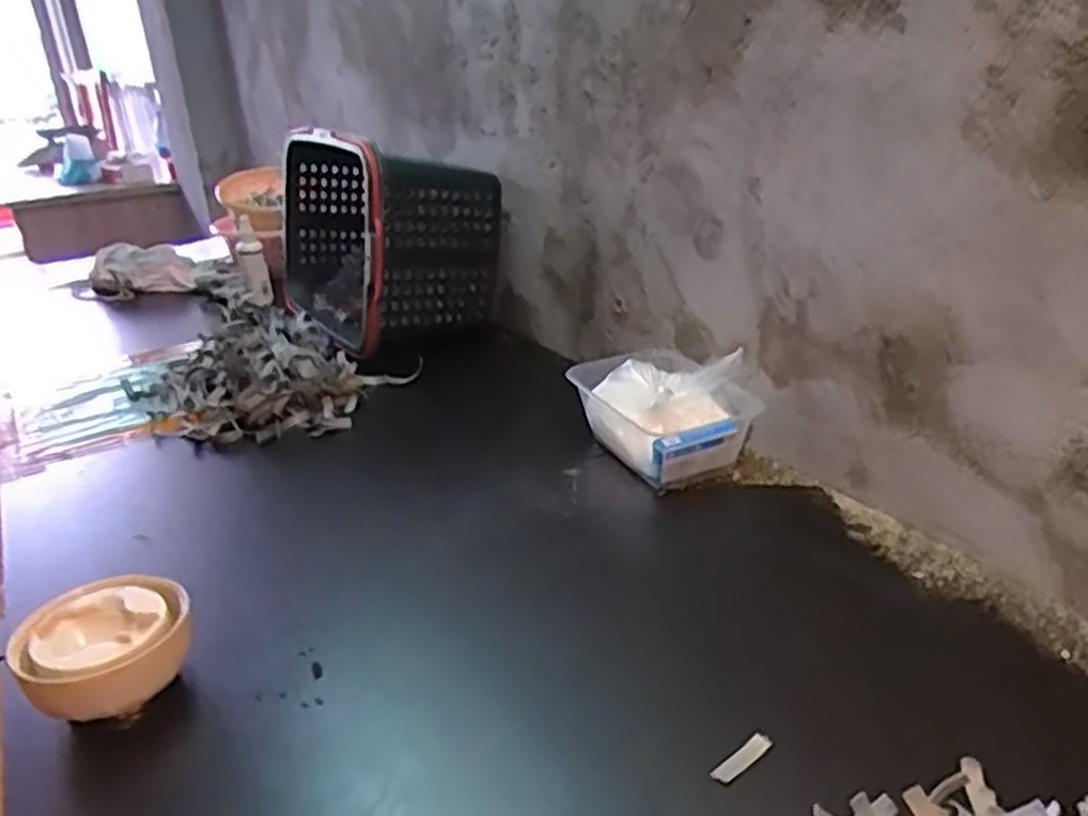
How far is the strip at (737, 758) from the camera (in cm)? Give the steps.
Edges: (716, 781), (768, 736)
True span ≈ 3.5 cm
Span in pixels = sqrt((768 - 716)^2 + (781 - 736)^2) = 69 px
Focal length ≈ 810 px
Distance = focal length * true span / span in pixels = 810 * 3.5 / 69 = 41.1 cm
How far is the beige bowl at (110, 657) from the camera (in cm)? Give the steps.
Edges: (5, 648), (190, 648)
True span ≈ 10.7 cm
Span in pixels = 190 - 5 = 185 px
Distance = focal length * true span / span in pixels = 810 * 10.7 / 185 = 46.8 cm
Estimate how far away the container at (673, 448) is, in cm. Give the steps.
Edges: (583, 411), (763, 411)
True span ≈ 15.9 cm
Span in pixels = 763 - 583 = 180 px
Distance = focal length * true span / span in pixels = 810 * 15.9 / 180 = 71.5 cm
